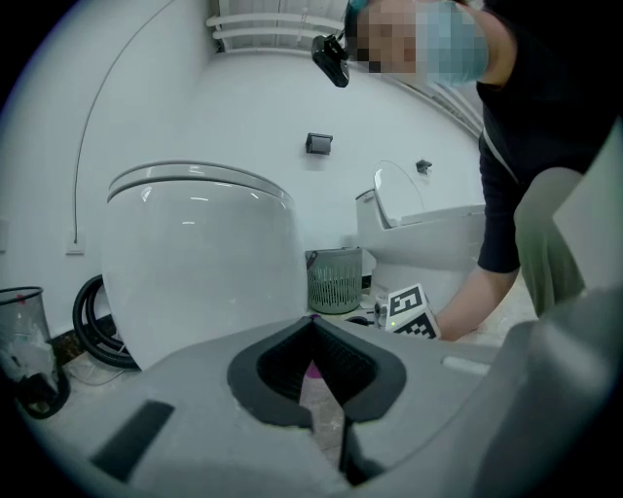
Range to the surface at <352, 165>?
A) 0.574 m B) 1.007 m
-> B
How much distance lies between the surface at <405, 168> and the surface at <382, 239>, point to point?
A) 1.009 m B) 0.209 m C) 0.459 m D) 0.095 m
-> A
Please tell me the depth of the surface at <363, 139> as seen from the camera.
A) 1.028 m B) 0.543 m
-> A
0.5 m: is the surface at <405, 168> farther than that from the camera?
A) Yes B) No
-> A
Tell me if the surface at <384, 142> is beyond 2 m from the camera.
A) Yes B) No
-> B
